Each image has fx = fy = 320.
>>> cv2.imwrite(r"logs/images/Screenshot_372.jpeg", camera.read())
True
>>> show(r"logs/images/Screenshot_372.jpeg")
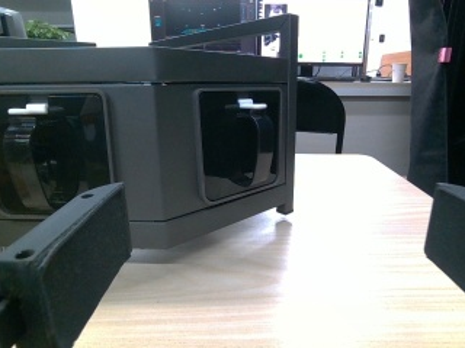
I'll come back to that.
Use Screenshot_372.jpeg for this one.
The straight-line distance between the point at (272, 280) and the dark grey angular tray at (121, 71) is 6.3 inches.
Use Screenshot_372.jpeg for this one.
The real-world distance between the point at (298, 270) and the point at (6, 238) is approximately 8.2 inches.
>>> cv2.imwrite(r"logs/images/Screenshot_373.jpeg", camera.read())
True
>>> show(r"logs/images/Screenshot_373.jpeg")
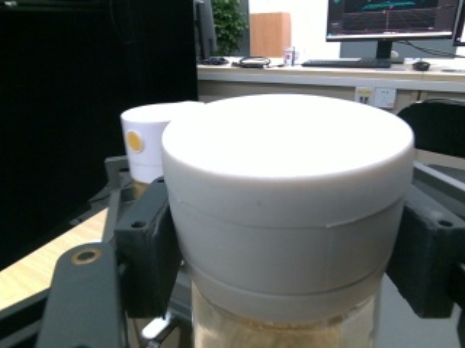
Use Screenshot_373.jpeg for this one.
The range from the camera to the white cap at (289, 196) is 2.3 inches.
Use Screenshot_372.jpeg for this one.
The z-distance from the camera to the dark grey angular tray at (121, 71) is 7.6 inches.
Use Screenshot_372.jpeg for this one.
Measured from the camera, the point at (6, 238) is 9.1 inches away.
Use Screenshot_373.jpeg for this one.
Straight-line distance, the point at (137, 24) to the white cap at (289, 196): 63.3 inches.
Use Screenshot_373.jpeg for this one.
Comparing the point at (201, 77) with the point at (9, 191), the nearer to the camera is the point at (9, 191).
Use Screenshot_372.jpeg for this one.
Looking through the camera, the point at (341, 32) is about 67.5 inches away.
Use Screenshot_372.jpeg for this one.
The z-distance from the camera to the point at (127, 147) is 8.1 inches.
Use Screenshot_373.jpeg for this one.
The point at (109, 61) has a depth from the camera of 60.3 inches.
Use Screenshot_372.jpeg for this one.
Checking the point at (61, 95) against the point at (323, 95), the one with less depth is the point at (61, 95).
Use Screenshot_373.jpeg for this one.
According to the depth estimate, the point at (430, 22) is 58.1 inches from the camera.
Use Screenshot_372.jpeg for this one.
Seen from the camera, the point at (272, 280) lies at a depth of 8.0 inches.
